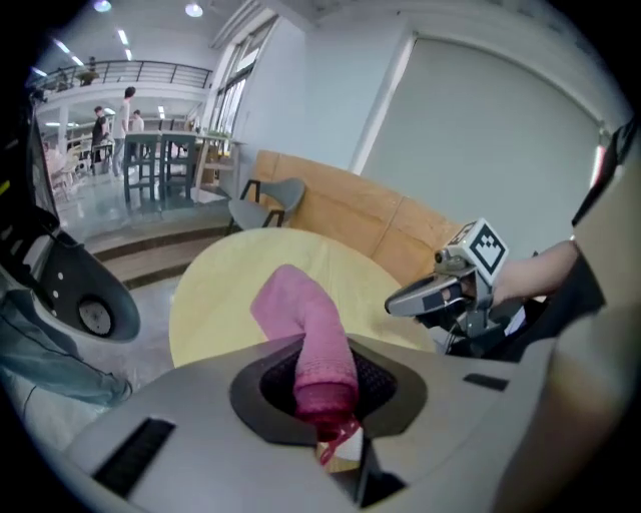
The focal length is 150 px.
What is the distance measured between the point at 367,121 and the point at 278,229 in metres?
1.056

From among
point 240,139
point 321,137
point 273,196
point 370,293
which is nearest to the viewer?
point 370,293

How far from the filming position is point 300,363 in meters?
0.067

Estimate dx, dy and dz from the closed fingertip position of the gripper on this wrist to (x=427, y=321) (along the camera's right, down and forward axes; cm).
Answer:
(16.5, 5.4, 9.9)

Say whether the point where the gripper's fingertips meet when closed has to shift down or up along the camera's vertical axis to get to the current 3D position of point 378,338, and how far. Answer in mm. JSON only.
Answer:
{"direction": "down", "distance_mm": 117}

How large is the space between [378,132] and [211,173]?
2.772 m

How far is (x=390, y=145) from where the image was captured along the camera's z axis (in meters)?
0.948

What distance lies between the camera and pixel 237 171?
1.552m

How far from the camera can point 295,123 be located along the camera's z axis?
1172 mm

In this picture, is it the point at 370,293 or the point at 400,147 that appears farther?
the point at 400,147

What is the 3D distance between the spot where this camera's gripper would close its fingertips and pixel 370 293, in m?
0.318

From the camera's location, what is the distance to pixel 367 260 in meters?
0.566

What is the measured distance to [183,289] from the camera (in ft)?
0.695

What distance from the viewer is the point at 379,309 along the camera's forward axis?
1.172ft

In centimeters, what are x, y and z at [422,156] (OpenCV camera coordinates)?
(72.0, -72.1, 85.2)

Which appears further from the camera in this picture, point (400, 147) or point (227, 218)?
point (227, 218)

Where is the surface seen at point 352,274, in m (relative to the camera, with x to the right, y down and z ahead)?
(0.090, 0.053, 0.446)

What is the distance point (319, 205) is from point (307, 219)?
0.169 m

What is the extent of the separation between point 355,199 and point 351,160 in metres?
0.315

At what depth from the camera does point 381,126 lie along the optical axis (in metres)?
0.931

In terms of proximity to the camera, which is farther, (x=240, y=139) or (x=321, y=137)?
(x=240, y=139)

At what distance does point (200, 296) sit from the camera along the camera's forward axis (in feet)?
0.719

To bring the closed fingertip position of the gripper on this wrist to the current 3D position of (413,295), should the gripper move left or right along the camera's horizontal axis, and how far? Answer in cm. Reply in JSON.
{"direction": "right", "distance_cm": 11.5}

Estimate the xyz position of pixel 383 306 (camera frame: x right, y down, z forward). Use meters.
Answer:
(0.161, 0.131, 0.372)

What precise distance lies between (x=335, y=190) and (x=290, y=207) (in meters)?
0.355

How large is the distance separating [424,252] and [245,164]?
78.83 inches

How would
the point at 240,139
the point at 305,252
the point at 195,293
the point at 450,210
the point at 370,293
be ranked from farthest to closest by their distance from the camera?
the point at 240,139 > the point at 450,210 > the point at 305,252 > the point at 370,293 > the point at 195,293
